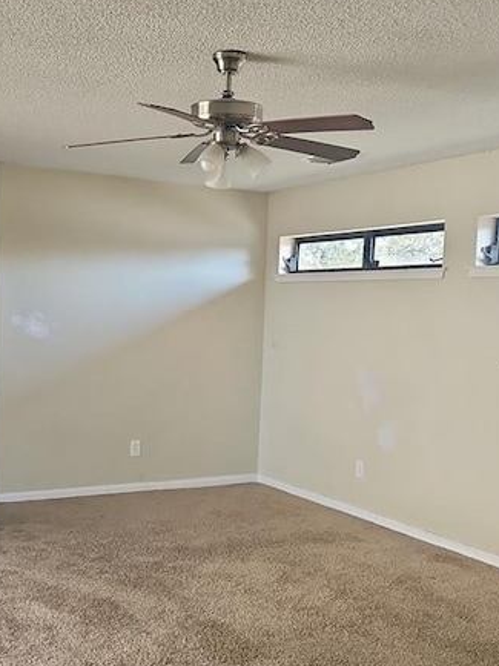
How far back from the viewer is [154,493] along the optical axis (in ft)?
19.7

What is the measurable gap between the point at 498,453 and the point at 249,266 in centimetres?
259

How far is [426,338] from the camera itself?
5.14m

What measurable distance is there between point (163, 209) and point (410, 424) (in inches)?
92.8

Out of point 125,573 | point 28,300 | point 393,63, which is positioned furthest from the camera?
point 28,300

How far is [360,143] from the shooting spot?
182 inches

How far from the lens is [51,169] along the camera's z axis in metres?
5.61

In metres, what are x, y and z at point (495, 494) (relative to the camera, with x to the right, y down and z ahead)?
(1.37, 0.91, 4.66)

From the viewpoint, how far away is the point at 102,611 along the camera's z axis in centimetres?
366

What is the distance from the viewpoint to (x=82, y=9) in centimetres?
270

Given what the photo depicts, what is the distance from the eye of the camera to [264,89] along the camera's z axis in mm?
3654

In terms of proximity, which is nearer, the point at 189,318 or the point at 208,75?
the point at 208,75

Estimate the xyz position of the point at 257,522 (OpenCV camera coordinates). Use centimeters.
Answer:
(5, 124, 535)

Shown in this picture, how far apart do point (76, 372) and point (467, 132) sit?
9.78 ft

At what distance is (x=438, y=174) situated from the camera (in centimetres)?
512

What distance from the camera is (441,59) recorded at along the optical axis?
316cm

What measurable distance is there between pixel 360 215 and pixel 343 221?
18cm

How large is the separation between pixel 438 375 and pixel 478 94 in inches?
74.5

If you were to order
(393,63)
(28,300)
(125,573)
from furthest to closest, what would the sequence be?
(28,300) > (125,573) > (393,63)

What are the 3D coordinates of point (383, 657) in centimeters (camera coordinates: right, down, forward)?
(55, 133, 334)

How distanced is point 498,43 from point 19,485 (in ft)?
13.4

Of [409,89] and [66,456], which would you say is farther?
[66,456]
